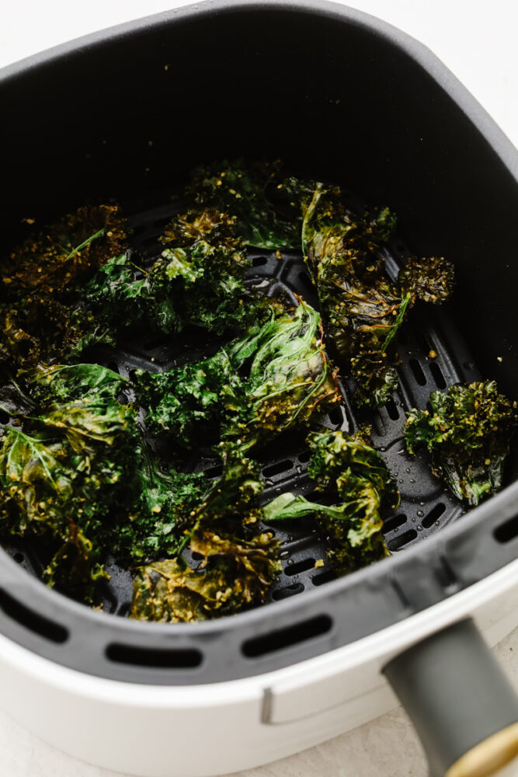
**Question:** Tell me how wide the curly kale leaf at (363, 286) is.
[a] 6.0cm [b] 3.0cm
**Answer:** a

